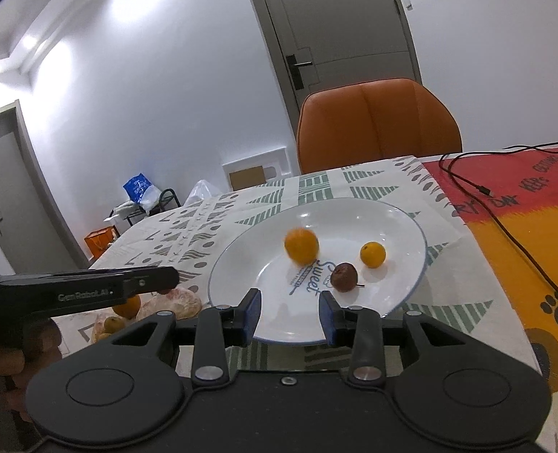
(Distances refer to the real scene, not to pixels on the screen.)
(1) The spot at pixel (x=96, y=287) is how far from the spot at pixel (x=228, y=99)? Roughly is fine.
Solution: approximately 68in
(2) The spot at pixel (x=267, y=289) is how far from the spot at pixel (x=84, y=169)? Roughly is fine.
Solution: approximately 99in
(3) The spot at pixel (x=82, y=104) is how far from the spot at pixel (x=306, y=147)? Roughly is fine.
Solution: approximately 85in
